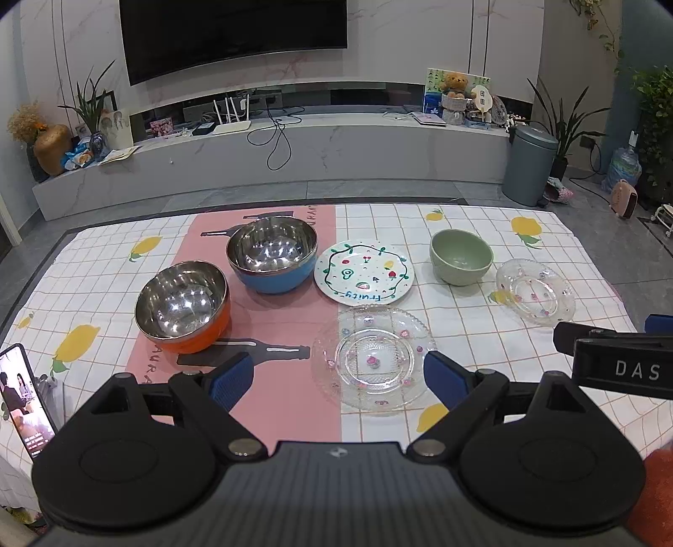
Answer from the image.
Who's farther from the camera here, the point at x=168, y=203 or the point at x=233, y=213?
the point at x=168, y=203
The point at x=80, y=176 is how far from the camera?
1.40 m
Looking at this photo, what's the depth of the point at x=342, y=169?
1.57 m
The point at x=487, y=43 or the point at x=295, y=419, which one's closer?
the point at x=295, y=419
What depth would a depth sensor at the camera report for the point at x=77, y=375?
0.33 m
